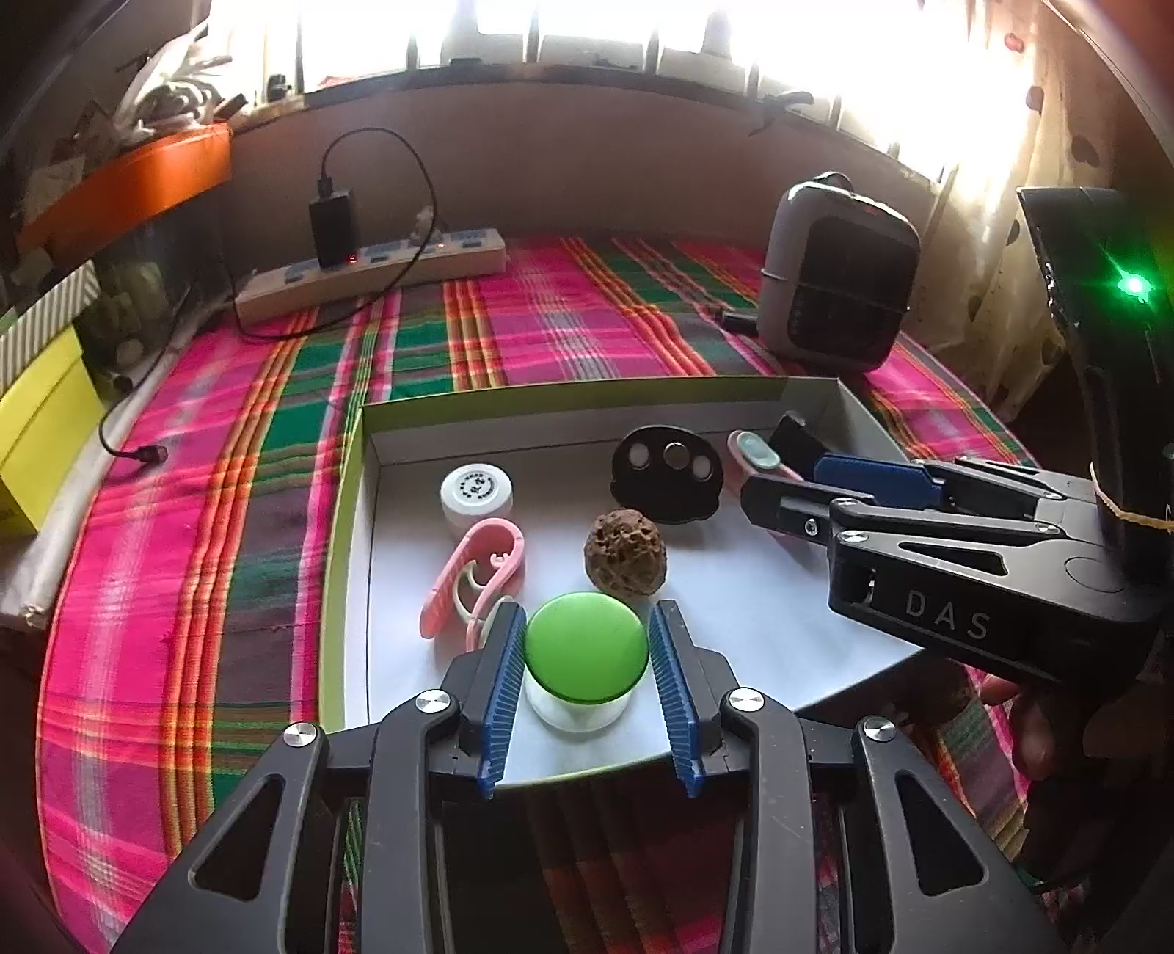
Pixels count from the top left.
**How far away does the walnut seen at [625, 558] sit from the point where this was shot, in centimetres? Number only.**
14.3

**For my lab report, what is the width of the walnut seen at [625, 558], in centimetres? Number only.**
2.7

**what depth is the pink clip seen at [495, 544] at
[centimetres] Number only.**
15.4

